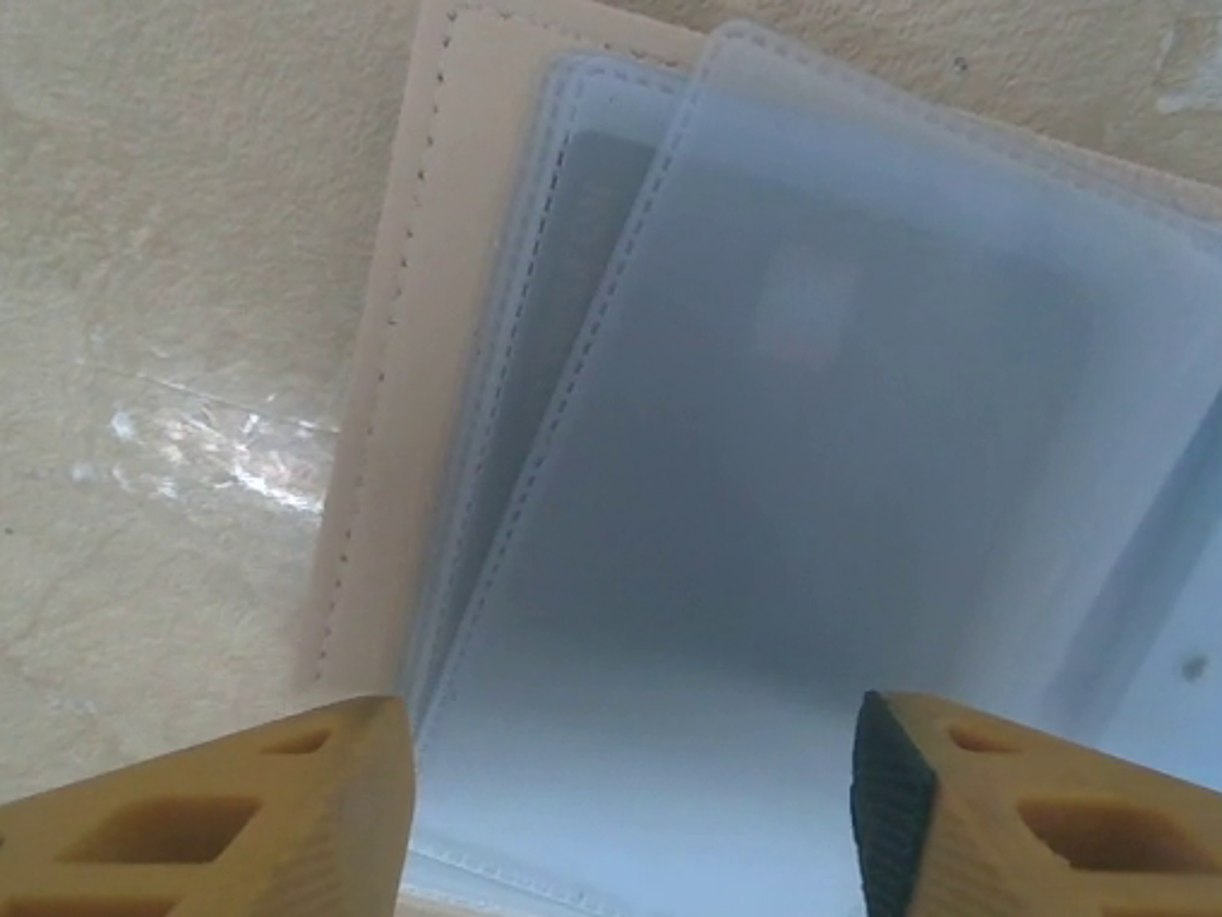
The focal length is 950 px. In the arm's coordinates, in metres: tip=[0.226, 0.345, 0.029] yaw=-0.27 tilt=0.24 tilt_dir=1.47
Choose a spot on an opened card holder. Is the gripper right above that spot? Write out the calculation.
Opened card holder: pixel (385, 306)
Spot straight below the gripper: (645, 669)
Error right in the picture ≈ -0.028 m
Error up in the picture ≈ 0.041 m
Picture right, in the arm's axes = (cos(yaw), sin(yaw)) = (cos(-0.27), sin(-0.27)) = (0.964, -0.267)
Picture up, in the arm's axes = (-sin(yaw), cos(yaw)) = (0.267, 0.964)
Move = error right · picture right + error up · picture up = -0.028 · (0.964, -0.267) + 0.041 · (0.267, 0.964) = (-0.016, 0.047) m
Goal = tip + move = (0.226, 0.345) + (-0.016, 0.047) = (0.210, 0.392) m
Distance to move = √((-0.016)² + 0.047²) = 0.050 m
Lined up (within 0.02 m)? 0.050 ≥ 0.02, so no
